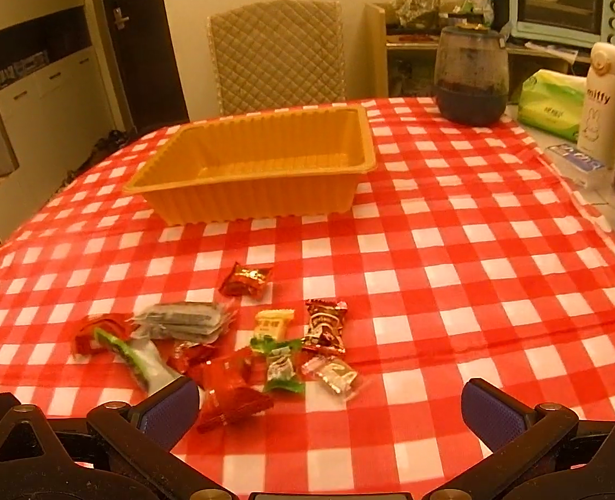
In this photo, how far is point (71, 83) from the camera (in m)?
2.424

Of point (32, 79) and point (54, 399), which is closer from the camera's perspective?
point (54, 399)

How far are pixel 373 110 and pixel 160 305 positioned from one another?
1.779 feet

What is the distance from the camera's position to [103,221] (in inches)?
19.84

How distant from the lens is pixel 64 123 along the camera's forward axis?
7.802 feet

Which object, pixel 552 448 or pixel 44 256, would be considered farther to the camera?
pixel 44 256

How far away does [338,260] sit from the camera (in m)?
0.382

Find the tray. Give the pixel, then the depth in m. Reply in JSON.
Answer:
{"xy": [249, 200], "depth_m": 0.430}

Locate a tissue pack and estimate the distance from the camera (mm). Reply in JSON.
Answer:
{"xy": [550, 106], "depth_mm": 577}

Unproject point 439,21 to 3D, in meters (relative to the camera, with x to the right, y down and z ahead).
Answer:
(0.418, -0.761, 1.144)

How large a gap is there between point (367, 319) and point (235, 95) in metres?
1.160

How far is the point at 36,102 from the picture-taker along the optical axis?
2.064 m

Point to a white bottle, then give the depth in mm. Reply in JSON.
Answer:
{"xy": [602, 96], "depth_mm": 431}

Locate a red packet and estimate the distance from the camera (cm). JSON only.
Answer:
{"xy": [227, 394], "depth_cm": 24.2}

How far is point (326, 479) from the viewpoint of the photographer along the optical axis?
8.65 inches

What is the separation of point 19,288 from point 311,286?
37.3 cm

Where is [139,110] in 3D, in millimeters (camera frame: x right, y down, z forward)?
(-1441, -1211, 3167)

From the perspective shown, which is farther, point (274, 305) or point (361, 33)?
point (361, 33)

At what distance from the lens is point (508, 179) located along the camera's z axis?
0.462 metres

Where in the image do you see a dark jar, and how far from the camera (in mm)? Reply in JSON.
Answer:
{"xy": [470, 74], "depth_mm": 567}

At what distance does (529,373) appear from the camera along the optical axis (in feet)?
0.836

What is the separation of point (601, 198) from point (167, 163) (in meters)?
0.567
